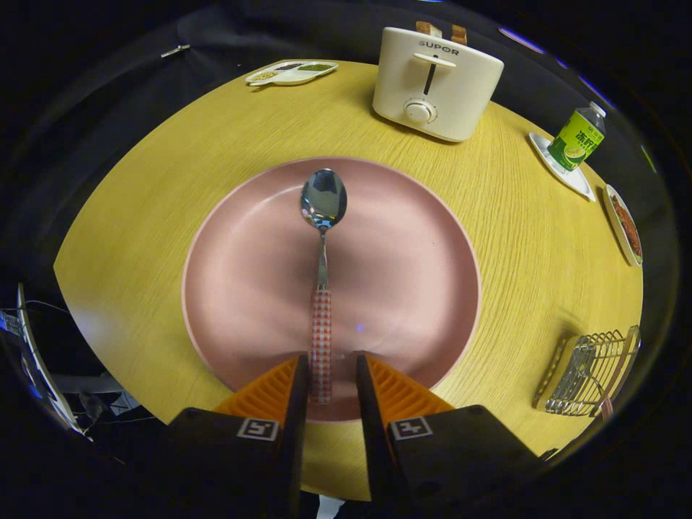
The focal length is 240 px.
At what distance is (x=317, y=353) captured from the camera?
0.14 meters

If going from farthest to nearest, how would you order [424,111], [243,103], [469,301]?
[243,103] → [424,111] → [469,301]

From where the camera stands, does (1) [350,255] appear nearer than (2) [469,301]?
No

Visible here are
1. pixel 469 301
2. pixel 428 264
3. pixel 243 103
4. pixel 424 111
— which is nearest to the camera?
pixel 469 301

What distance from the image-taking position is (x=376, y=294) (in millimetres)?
167

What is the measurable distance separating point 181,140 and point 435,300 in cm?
40.8

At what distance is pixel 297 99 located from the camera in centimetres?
27.8

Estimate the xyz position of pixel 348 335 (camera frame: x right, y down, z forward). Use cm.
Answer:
(0.2, 6.0, 15.5)

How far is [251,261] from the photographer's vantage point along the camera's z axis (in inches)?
6.72

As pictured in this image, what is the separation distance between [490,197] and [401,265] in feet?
0.47

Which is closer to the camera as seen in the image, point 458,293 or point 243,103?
point 458,293

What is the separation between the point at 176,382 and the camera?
0.14m

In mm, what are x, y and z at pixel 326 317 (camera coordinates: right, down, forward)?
(-13, 45, 154)

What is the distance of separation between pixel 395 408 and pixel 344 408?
0.06 metres

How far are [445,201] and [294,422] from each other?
22.3 cm

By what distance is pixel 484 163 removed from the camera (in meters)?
0.23

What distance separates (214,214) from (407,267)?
154 mm

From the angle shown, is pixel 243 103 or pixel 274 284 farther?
pixel 243 103

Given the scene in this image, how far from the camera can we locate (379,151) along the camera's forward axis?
22.8 cm

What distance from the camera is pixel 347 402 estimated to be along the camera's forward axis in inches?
4.94

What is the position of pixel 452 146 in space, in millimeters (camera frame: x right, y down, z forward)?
(131, -160, 238)

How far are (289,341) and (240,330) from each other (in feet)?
0.12

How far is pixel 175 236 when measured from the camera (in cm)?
18.7
